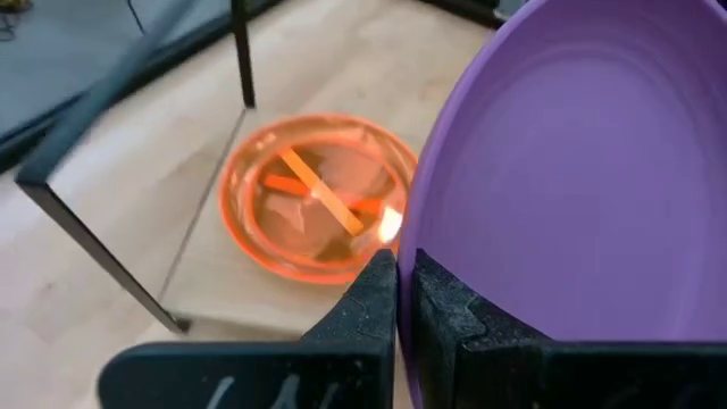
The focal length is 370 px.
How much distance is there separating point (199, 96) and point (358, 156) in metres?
0.222

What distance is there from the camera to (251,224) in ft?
0.861

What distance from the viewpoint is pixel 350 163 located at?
1.042ft

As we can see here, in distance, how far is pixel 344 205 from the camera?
0.294m

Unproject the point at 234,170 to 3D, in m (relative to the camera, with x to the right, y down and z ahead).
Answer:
(-0.100, -0.028, 0.278)

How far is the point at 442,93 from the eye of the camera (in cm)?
47.3

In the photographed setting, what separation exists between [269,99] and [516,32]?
1.171 feet

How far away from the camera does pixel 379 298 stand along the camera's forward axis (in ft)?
0.244

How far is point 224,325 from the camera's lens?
9.88 inches

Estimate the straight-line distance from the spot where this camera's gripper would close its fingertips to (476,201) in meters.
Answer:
0.042

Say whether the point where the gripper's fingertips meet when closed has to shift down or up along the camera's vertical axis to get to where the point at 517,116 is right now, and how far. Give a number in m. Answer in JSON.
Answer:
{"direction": "up", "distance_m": 0.053}

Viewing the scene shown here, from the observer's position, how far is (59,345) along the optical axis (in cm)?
25.2

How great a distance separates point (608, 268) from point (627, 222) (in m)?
0.022

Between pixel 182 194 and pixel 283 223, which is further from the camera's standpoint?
pixel 182 194

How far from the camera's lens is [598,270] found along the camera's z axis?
15.4 cm

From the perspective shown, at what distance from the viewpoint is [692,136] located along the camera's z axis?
6.62 inches

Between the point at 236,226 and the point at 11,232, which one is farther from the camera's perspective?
the point at 11,232

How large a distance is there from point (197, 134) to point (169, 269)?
155 millimetres

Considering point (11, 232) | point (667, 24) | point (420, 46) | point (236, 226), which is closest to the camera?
point (667, 24)

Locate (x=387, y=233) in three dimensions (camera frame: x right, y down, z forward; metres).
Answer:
(0.016, 0.019, 0.282)

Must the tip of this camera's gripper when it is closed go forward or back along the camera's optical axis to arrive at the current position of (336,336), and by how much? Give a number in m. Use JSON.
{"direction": "back", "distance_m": 0.050}

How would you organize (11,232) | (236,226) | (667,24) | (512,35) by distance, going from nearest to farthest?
(512,35) < (667,24) < (236,226) < (11,232)

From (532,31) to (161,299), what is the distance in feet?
0.832

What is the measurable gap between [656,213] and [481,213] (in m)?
0.095

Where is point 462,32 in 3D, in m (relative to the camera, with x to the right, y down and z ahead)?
(0.151, -0.275, 0.572)

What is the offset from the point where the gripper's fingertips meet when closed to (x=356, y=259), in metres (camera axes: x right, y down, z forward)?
(-0.017, 0.017, 0.154)
